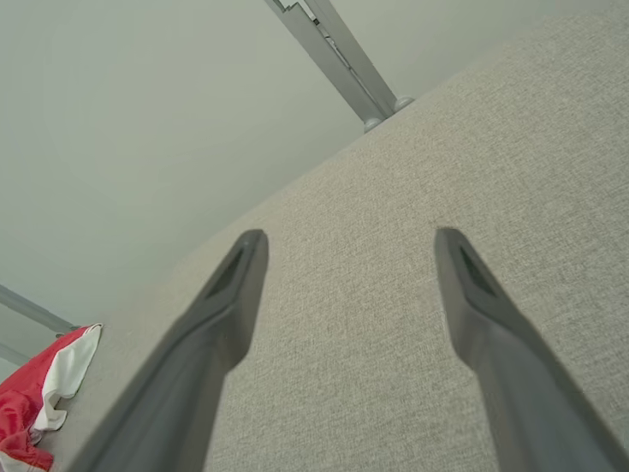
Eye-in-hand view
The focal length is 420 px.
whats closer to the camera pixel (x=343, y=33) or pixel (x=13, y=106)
pixel (x=343, y=33)
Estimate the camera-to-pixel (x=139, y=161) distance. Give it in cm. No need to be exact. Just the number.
80
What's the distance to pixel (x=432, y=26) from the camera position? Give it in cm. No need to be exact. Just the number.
61
